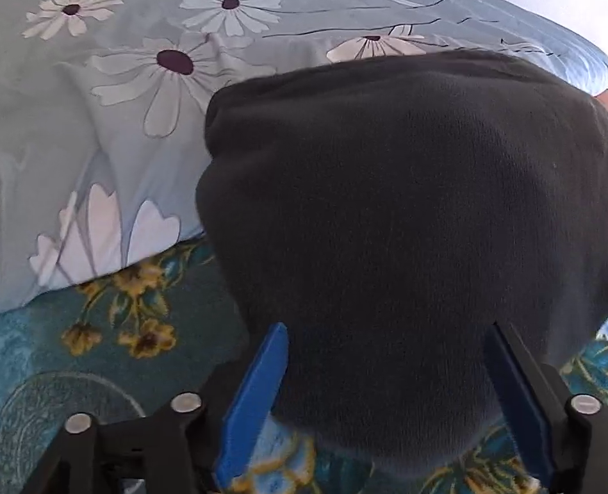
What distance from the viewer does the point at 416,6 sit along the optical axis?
1.802 ft

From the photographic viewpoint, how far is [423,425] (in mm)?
122

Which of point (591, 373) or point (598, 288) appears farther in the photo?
point (591, 373)

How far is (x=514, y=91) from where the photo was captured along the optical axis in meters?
0.207

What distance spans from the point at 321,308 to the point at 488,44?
498 millimetres

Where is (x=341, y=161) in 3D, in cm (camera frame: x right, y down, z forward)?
(1.5, -3.5, 15.8)

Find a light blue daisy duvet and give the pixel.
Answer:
[151,46]

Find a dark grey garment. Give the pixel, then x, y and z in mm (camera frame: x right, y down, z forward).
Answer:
(427, 232), at (47, -5, 146)

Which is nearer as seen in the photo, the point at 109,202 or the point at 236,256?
the point at 236,256

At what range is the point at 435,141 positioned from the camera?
163 millimetres

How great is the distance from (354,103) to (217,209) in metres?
0.083

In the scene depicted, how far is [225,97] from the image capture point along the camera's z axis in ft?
0.706

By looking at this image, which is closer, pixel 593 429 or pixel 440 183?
pixel 593 429

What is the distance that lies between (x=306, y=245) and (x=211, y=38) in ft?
1.069

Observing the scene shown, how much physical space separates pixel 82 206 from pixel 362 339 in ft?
0.778

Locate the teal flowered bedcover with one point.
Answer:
(55, 411)

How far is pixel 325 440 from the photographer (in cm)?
12.3

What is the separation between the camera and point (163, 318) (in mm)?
265

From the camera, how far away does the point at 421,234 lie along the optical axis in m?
0.146

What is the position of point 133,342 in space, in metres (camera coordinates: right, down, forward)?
(-0.121, 0.067, 0.253)
